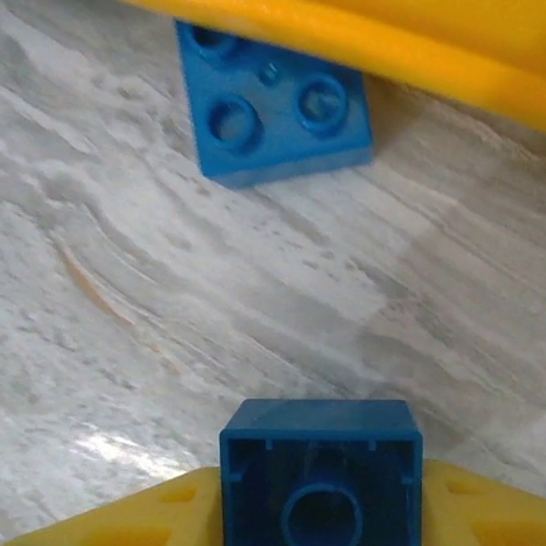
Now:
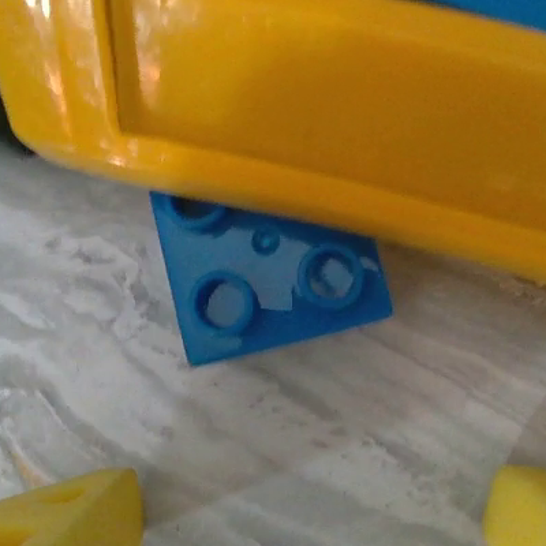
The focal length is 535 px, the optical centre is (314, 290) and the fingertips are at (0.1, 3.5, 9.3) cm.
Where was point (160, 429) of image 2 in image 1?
[180, 243]
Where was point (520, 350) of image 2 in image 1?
[492, 197]
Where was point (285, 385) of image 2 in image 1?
[286, 213]
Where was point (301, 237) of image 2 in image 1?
[298, 70]
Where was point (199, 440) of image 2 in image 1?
[212, 253]
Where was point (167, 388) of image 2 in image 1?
[188, 209]
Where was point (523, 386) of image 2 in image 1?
[490, 229]
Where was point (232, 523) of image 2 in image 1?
[235, 322]
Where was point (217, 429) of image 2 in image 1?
[227, 245]
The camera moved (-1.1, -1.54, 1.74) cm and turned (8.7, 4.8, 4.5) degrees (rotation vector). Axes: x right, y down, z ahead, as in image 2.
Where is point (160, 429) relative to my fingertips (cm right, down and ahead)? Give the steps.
In image 1: (180, 243)
Lens distortion: small
Without the rotation = (180, 243) rotated by (-8.7, -4.8, -4.5) degrees = (131, 337)
Parallax in y = 337 - 429 = -92 px
Pixels from centre = 337 - 290 = 47 px
Depth = (focal length × move down - pixels from centre × move ahead) / parallax = (535 × (-1.54) - 47 × 1.74) / (-92) = (-823.9 - 81.78) / (-92) = -905.68 / (-92) = 9.8 cm
Right of the camera = (x - centre x) × depth / focal length = (160 - 314) × 9.8 / 535 = -2.8 cm
Down from the camera = (y - centre y) × depth / focal length = (429 - 290) × 9.8 / 535 = 2.5 cm
Offset = (right, down, depth) - fingertips = (-2.8, 2.5, 9.8) - (0.1, 3.5, 9.3) = (-2.9, -1.0, 0.5) cm
Between the fingers? maybe
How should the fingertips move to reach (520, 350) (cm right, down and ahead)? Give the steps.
In image 1: (492, 197)
Lens distortion: small
Without the rotation = (492, 197) rotated by (-8.7, -4.8, -4.5) degrees = (437, 269)
Parallax in x = 437 - 520 = -83 px
Pixels from centre = 437 - 314 = 123 px
Depth = (focal length × move right - pixels from centre × move ahead) / parallax = (535 × (-1.1) - 123 × 1.74) / (-83) = (-588.5 - 214.02) / (-83) = -802.52 / (-83) = 9.7 cm
Right of the camera = (x - centre x) × depth / focal length = (520 - 314) × 9.7 / 535 = 3.7 cm
Down from the camera = (y - centre y) × depth / focal length = (350 - 290) × 9.7 / 535 = 1.1 cm
Offset = (right, down, depth) - fingertips = (3.7, 1.1, 9.7) - (0.1, 3.5, 9.3) = (3.6, -2.4, 0.4) cm
Between the fingers? no
